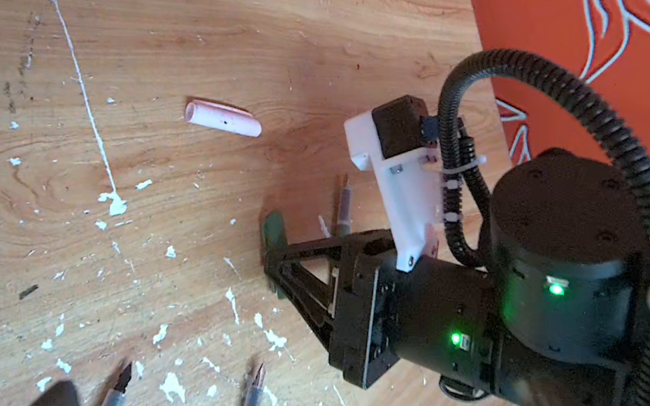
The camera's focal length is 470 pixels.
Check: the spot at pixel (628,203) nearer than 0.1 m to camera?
no

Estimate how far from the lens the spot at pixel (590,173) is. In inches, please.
8.0

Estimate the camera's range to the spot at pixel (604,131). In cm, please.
16.3

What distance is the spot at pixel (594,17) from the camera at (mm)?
635

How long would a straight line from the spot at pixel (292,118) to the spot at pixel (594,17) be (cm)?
49.4

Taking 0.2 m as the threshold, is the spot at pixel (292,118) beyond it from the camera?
yes

